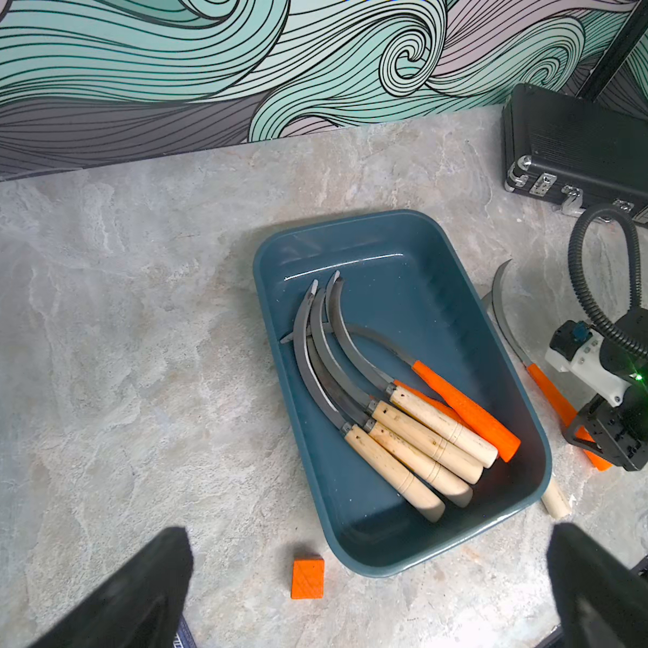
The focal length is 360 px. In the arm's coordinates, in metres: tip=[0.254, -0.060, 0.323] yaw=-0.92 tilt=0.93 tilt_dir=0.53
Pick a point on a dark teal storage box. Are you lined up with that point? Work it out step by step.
Dark teal storage box: at (395, 263)
Going straight down, the gripper lands at: (322, 520)
Offset right in the picture ≈ 0.088 m
Offset up in the picture ≈ 0.304 m
Picture right, in the arm's axes = (cos(yaw), sin(yaw)) = (cos(-0.92), sin(-0.92)) = (0.606, -0.796)
Picture up, in the arm's axes = (-sin(yaw), cos(yaw)) = (0.796, 0.606)
Move = offset right × picture right + offset up × picture up = 0.088 × (0.606, -0.796) + 0.304 × (0.796, 0.606) = (0.295, 0.114) m
Target = tip + move = (0.254, -0.060) + (0.295, 0.114) = (0.549, 0.054) m
Length of the move = √(0.295² + 0.114²) = 0.316 m
Lined up (within 0.02 m)? 0.316 ≥ 0.02, so no
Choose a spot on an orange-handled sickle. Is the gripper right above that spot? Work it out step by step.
Orange-handled sickle: at (549, 396)
Going straight down, the gripper lands at: (322, 520)
Offset right in the picture ≈ 0.289 m
Offset up in the picture ≈ 0.134 m
Picture right, in the arm's axes = (cos(yaw), sin(yaw)) = (cos(-0.92), sin(-0.92)) = (0.606, -0.796)
Picture up, in the arm's axes = (-sin(yaw), cos(yaw)) = (0.796, 0.606)
Move = offset right × picture right + offset up × picture up = 0.289 × (0.606, -0.796) + 0.134 × (0.796, 0.606) = (0.282, -0.149) m
Target = tip + move = (0.254, -0.060) + (0.282, -0.149) = (0.536, -0.209) m
Length of the move = √(0.282² + (-0.149)²) = 0.319 m
Lined up (within 0.02 m)? 0.319 ≥ 0.02, so no
